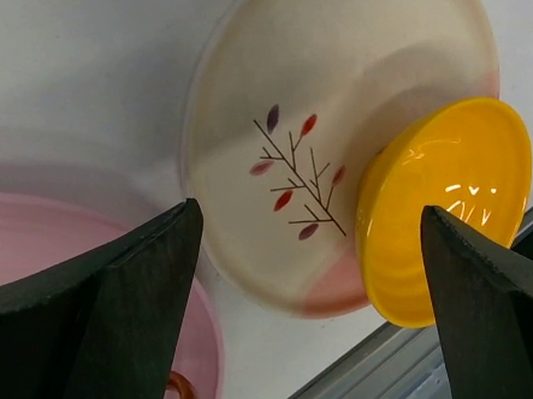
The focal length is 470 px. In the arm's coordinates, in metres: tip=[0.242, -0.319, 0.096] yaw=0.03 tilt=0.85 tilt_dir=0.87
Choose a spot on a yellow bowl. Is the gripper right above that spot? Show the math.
Yellow bowl: pixel (462, 160)
Going straight down, the gripper lands at: (208, 156)
Error right in the image ≈ 0.136 m
Error up in the image ≈ -0.017 m
Image right, in the arm's axes = (cos(yaw), sin(yaw)) = (cos(0.03), sin(0.03)) = (1.000, 0.030)
Image up, in the arm's axes = (-sin(yaw), cos(yaw)) = (-0.030, 1.000)
Move = error right × image right + error up × image up = 0.136 × (1.000, 0.030) + (-0.017) × (-0.030, 1.000) = (0.137, -0.013) m
Goal = tip + move = (0.242, -0.319) + (0.137, -0.013) = (0.379, -0.332) m
Distance to move = √(0.137² + (-0.013)²) = 0.138 m
Lined up (within 0.02 m)? 0.138 ≥ 0.02, so no
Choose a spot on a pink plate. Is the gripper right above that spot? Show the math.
Pink plate: pixel (1, 237)
Going straight down, the gripper lands at: (208, 156)
Error right in the image ≈ -0.081 m
Error up in the image ≈ -0.019 m
Image right, in the arm's axes = (cos(yaw), sin(yaw)) = (cos(0.03), sin(0.03)) = (1.000, 0.030)
Image up, in the arm's axes = (-sin(yaw), cos(yaw)) = (-0.030, 1.000)
Move = error right × image right + error up × image up = -0.081 × (1.000, 0.030) + (-0.019) × (-0.030, 1.000) = (-0.080, -0.021) m
Goal = tip + move = (0.242, -0.319) + (-0.080, -0.021) = (0.162, -0.340) m
Distance to move = √((-0.080)² + (-0.021)²) = 0.083 m
Lined up (within 0.02 m)? 0.083 ≥ 0.02, so no
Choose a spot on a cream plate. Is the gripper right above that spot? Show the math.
Cream plate: pixel (362, 34)
Going straight down, the gripper lands at: (208, 156)
Error right in the image ≈ 0.085 m
Error up in the image ≈ 0.051 m
Image right, in the arm's axes = (cos(yaw), sin(yaw)) = (cos(0.03), sin(0.03)) = (1.000, 0.030)
Image up, in the arm's axes = (-sin(yaw), cos(yaw)) = (-0.030, 1.000)
Move = error right × image right + error up × image up = 0.085 × (1.000, 0.030) + 0.051 × (-0.030, 1.000) = (0.083, 0.054) m
Goal = tip + move = (0.242, -0.319) + (0.083, 0.054) = (0.325, -0.265) m
Distance to move = √(0.083² + 0.054²) = 0.099 m
Lined up (within 0.02 m)? 0.099 ≥ 0.02, so no
